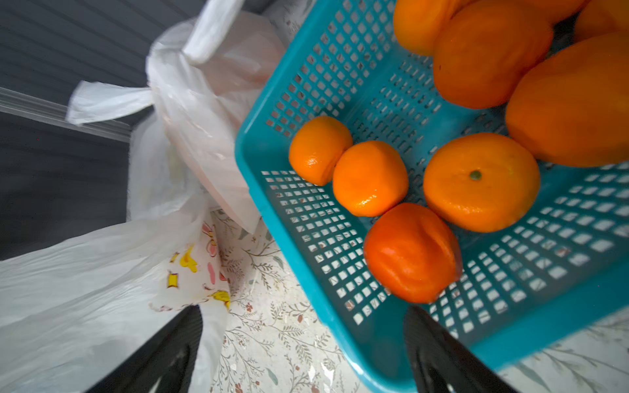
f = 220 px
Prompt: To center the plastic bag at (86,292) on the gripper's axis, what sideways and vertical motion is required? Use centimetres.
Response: 21.7 centimetres to the left and 9.2 centimetres down

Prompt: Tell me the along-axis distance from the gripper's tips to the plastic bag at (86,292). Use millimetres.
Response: 89 millimetres

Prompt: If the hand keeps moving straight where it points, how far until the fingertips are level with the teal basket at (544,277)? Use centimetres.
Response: 2.5 centimetres

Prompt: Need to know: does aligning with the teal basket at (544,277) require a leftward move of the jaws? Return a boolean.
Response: false

